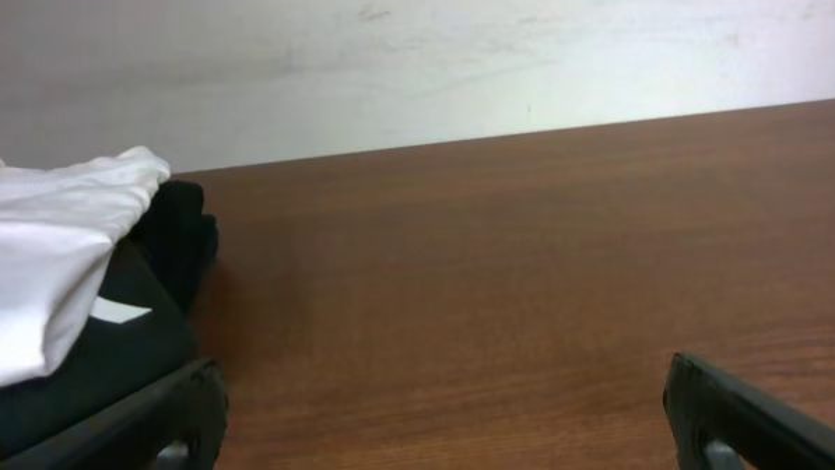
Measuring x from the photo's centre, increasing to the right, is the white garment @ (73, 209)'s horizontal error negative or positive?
negative

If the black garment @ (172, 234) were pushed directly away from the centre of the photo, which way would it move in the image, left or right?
left

